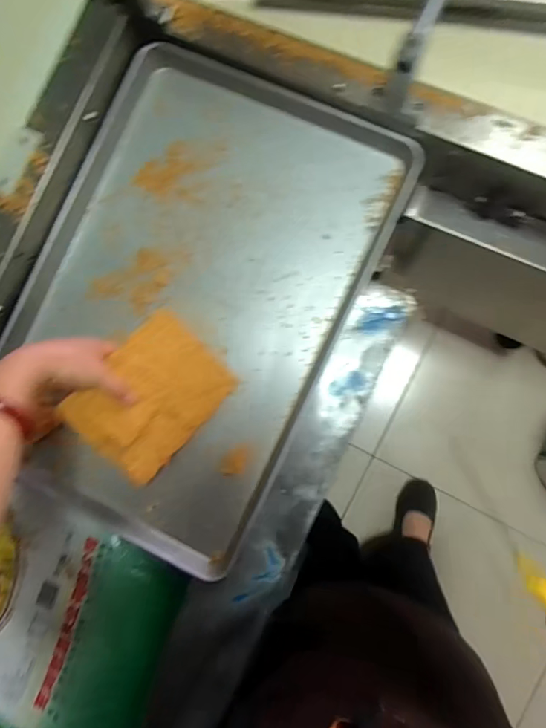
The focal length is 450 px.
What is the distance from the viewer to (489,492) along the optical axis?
1.174 m

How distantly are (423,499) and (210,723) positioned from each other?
28.10 inches

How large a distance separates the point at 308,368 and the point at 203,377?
135 millimetres

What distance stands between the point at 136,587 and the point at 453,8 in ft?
2.556

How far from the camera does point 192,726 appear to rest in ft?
1.844

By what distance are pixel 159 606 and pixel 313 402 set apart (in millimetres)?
324

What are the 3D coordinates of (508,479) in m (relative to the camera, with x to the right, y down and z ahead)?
(0.598, 0.292, 1.165)

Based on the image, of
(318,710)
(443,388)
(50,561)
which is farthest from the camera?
(443,388)

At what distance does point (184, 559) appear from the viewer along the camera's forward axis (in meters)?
0.549

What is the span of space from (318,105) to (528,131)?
246 millimetres

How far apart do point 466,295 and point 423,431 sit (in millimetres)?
367

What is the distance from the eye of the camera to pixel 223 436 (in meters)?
0.578

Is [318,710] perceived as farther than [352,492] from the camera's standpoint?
No

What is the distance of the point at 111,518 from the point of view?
0.584 meters

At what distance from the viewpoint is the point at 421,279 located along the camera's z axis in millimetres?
1133

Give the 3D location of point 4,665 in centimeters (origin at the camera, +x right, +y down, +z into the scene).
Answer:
(-34.4, 38.7, 59.1)

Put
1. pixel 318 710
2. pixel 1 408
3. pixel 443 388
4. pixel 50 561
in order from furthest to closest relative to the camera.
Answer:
pixel 443 388
pixel 50 561
pixel 318 710
pixel 1 408

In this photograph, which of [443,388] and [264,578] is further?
[443,388]

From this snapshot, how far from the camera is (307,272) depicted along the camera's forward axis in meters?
0.587

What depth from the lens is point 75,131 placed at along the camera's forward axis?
1.852 ft

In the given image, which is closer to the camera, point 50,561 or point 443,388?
point 50,561

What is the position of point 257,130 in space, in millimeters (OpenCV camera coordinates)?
(-21, -311, 590)

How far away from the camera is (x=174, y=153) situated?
606 millimetres
